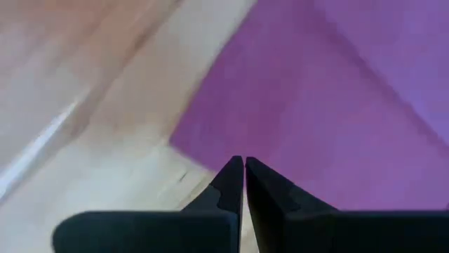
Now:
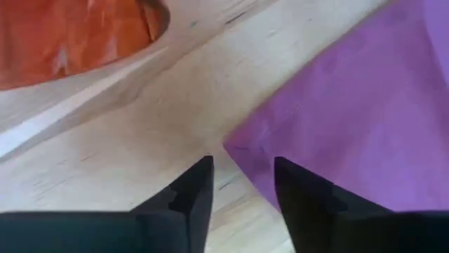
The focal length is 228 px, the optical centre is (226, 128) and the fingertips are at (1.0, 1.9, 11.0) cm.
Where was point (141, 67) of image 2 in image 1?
[82, 100]
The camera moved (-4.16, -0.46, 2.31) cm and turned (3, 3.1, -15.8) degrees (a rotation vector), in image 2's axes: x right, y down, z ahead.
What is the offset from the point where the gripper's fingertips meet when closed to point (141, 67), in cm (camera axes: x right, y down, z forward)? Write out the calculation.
Match in image 1: (82, 100)
Lens distortion: small
Corrected for the turn = (82, 100) rotated by (-3, -3.1, 15.8) degrees = (78, 70)
Parallax in x = 78 - 141 = -63 px
Pixels from centre = 78 - 226 = -148 px
Depth = (focal length * move right - pixels from centre * move ahead) / parallax = (228 * (-4.16) - (-148) * 2.31) / (-63) = (-948.48 - (-341.88)) / (-63) = -606.6 / (-63) = 9.6 cm
Right of the camera = (x - centre x) * depth / focal length = (141 - 226) * 9.6 / 228 = -3.6 cm
Down from the camera = (y - centre y) * depth / focal length = (67 - 128) * 9.6 / 228 = -2.6 cm
From the fingertips = (right, down, depth) - fingertips = (-3.6, -2.6, 9.6) - (1.0, 1.9, 11.0) = (-4.6, -4.5, -1.4) cm
Between the fingers? no
